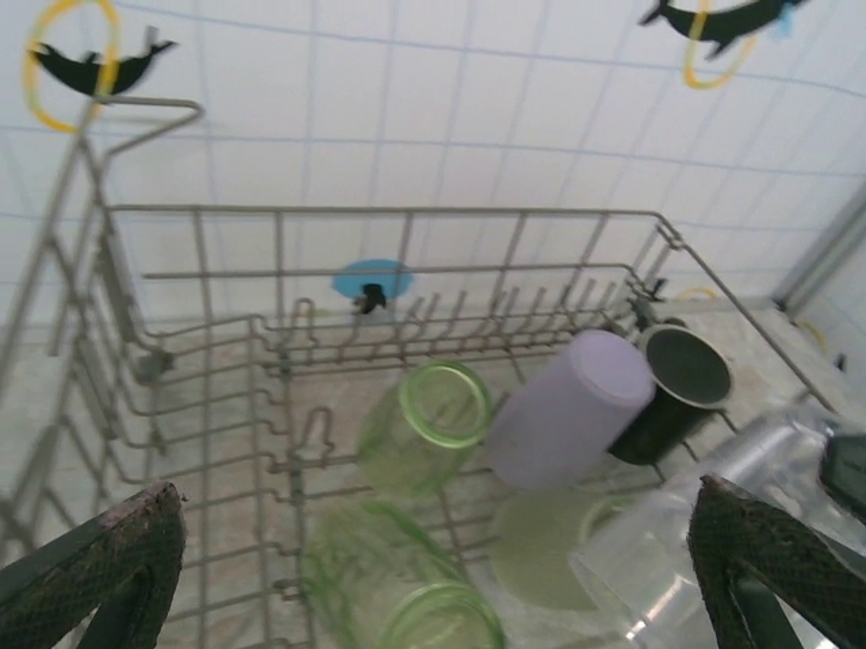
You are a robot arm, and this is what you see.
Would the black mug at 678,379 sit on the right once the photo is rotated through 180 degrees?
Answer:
no
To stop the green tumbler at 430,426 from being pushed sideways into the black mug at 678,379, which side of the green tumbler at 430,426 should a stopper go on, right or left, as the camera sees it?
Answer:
right
